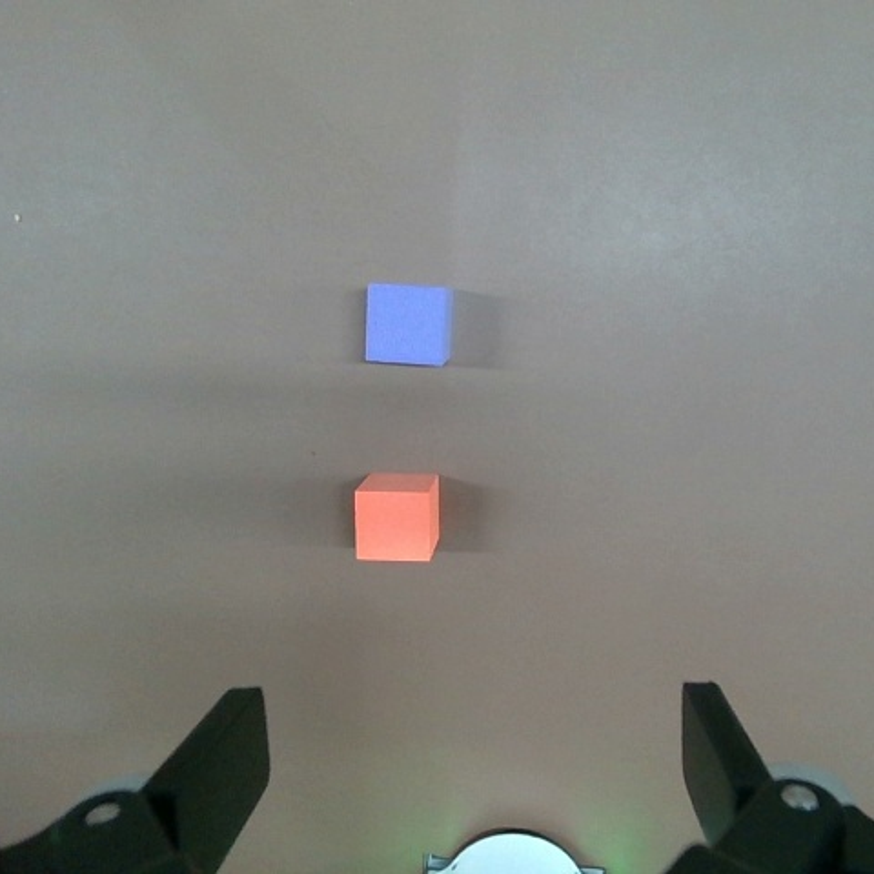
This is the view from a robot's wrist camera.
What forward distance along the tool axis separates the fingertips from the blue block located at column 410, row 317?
15.6 inches
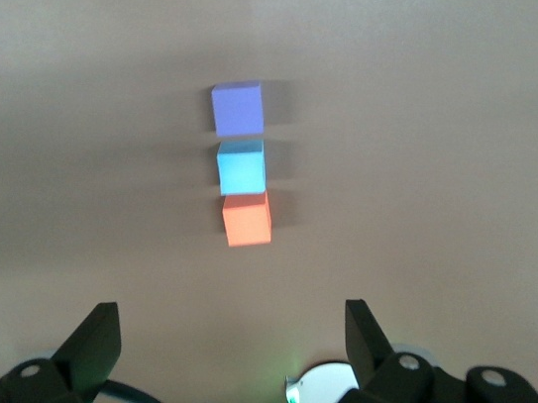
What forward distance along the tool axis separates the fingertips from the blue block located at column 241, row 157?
14.2 inches
